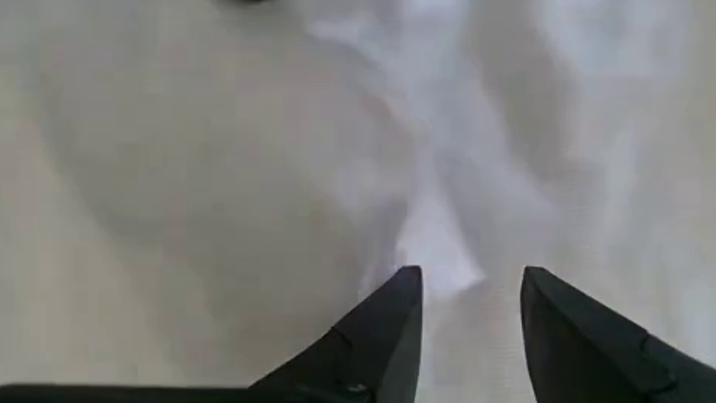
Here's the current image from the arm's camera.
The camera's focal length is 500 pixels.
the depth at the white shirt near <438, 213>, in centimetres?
15.7 centimetres
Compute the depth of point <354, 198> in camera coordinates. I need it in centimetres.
15.7 centimetres
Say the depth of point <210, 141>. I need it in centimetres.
15.8 centimetres
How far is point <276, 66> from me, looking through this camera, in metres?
0.159 metres
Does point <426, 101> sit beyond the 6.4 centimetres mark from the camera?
yep
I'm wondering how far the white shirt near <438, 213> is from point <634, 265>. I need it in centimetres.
6.9 centimetres
